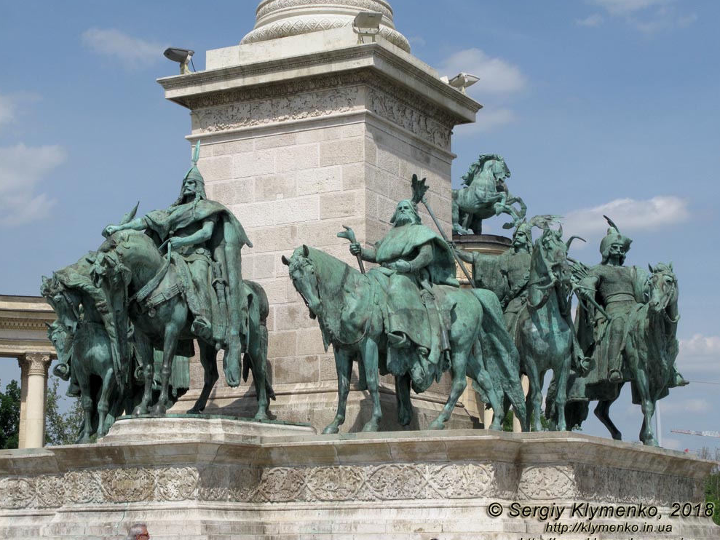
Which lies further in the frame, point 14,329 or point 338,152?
point 14,329

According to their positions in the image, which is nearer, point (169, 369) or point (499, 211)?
point (169, 369)

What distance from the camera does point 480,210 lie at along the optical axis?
39.5m

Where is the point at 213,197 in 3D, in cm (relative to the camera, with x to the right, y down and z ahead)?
(-247, -122, 2264)

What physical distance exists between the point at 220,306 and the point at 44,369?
76.9 feet

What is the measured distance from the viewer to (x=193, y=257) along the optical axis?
19558 mm

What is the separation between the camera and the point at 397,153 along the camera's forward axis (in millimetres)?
22584

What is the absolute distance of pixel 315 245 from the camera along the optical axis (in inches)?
854

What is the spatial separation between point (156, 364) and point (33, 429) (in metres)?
20.4

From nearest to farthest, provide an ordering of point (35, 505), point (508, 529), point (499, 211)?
point (508, 529) < point (35, 505) < point (499, 211)

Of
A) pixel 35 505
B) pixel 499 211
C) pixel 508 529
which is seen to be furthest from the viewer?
pixel 499 211

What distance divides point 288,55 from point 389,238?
4.34 meters

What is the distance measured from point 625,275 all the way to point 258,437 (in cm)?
776

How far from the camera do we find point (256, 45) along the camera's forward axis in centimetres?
2293

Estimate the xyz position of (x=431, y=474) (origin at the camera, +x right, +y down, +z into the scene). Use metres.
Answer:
(0.93, 2.67, 17.56)

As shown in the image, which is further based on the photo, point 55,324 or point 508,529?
point 55,324

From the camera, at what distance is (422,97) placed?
2318cm

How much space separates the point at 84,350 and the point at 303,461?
4237 mm

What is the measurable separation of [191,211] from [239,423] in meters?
3.31

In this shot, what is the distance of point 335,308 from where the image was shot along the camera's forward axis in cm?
1872

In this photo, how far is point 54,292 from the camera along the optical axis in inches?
811

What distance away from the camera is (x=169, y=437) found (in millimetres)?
17944

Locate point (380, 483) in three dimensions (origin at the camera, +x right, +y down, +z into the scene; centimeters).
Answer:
(27, 285, 1787)
